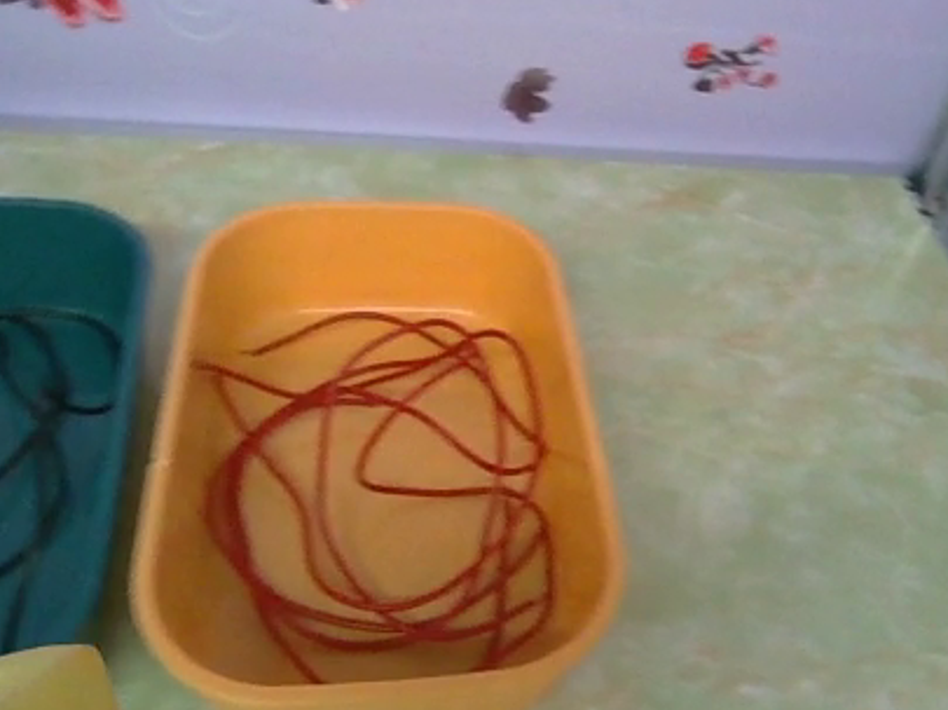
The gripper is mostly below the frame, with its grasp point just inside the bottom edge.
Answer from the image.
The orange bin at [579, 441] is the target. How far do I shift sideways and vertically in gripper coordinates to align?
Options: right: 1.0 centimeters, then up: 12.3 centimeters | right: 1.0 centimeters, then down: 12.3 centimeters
right: 1.0 centimeters, then down: 12.3 centimeters
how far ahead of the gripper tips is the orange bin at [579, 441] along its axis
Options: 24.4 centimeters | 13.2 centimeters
24.4 centimeters
